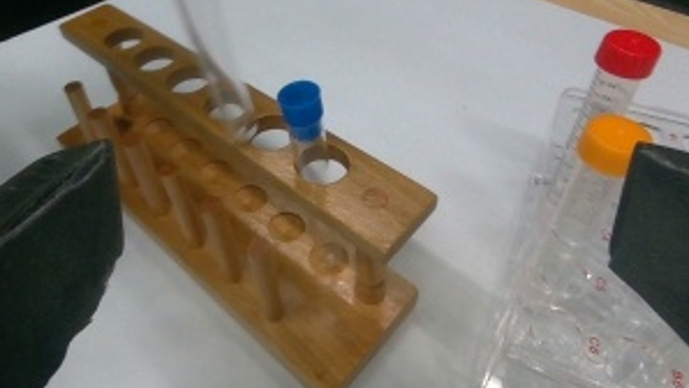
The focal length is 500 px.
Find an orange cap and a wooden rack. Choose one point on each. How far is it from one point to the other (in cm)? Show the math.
Orange cap: pixel (611, 137), depth ≈ 16.6 cm
Wooden rack: pixel (285, 241), depth ≈ 26.6 cm
Difference in the image plane ≈ 12.7 cm
Depth difference = 26.6 − 16.6 = 10.0 cm
Total distance = √(difference in the image plane² + depth difference²) = √(12.7² + 10.0²) = 16.2 cm
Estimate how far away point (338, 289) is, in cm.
24.4
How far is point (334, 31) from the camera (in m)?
0.44
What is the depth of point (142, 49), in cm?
27.5
